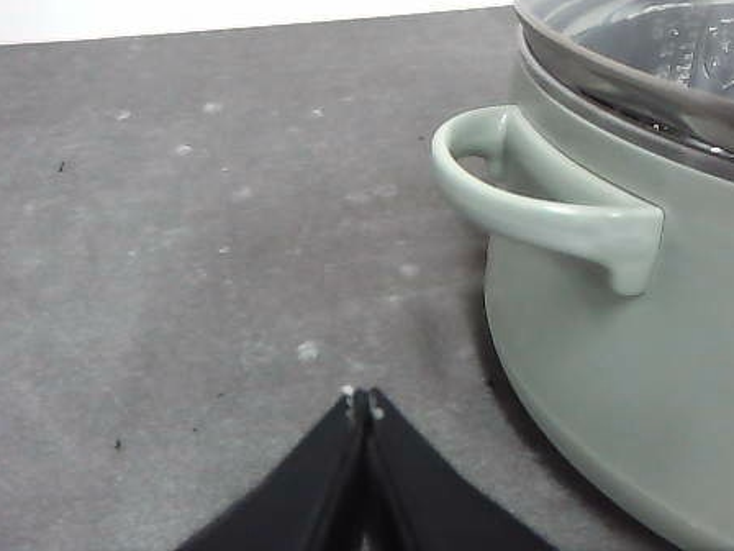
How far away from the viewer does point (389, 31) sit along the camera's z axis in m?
0.681

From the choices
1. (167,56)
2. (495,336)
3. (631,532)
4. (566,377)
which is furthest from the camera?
(167,56)

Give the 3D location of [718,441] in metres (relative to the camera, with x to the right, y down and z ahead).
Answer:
(0.088, 0.041, 0.188)

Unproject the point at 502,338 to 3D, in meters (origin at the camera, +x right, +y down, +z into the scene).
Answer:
(0.048, 0.023, 0.266)

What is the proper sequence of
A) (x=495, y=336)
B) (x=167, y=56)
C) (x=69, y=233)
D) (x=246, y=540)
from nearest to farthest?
(x=246, y=540) < (x=495, y=336) < (x=69, y=233) < (x=167, y=56)

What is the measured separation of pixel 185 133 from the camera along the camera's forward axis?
20.40 inches

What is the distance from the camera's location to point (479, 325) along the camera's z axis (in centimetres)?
33.4

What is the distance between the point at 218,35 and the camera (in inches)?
27.35

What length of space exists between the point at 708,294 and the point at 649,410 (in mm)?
42

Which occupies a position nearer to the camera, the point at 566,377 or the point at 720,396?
the point at 720,396

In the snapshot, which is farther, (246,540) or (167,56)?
(167,56)

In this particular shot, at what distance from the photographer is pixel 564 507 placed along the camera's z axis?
254mm

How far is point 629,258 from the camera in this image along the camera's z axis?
7.11 inches

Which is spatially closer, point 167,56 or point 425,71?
point 425,71

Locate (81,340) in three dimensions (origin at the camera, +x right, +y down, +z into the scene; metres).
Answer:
(-0.129, 0.029, 0.337)

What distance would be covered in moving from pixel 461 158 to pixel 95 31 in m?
0.593

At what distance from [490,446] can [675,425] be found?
91 mm

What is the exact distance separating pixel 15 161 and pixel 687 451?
0.450 metres

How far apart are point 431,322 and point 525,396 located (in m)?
0.088

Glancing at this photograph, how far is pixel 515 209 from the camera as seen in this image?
0.592ft

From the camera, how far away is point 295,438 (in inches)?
11.20

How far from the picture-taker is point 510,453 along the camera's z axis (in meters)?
0.274

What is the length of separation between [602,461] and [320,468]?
0.490 feet
